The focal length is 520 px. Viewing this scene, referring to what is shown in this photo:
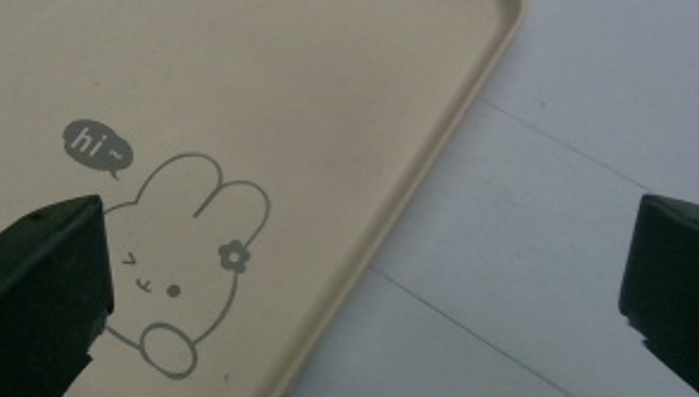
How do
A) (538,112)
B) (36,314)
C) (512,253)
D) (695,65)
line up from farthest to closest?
(695,65) → (538,112) → (512,253) → (36,314)

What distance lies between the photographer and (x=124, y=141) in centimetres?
20.0

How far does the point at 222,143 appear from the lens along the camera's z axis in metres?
0.205

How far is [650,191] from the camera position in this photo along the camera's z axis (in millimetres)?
219

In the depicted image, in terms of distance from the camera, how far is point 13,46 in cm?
21.4

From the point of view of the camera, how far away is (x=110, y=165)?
195 mm

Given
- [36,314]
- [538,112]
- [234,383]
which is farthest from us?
[538,112]

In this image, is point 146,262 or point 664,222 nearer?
point 664,222

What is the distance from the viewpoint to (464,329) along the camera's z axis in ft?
0.609

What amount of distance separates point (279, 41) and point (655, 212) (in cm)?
17.8

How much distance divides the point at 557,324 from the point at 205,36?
0.185 meters

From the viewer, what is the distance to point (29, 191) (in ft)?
0.615

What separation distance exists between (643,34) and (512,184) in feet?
0.378

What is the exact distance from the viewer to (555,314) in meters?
0.192

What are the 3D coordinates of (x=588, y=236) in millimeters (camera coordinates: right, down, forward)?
(92, 15, 207)

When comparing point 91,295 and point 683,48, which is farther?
point 683,48

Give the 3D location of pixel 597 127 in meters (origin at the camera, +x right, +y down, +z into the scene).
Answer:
(0.107, -0.031, 0.229)

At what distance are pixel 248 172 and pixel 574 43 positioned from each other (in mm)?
165

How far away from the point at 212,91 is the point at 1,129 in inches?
3.37

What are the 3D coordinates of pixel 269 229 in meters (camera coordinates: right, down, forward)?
(-0.030, 0.011, 0.192)

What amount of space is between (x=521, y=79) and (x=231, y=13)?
13.5 centimetres

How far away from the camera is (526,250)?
0.659 feet

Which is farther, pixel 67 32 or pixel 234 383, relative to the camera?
pixel 67 32
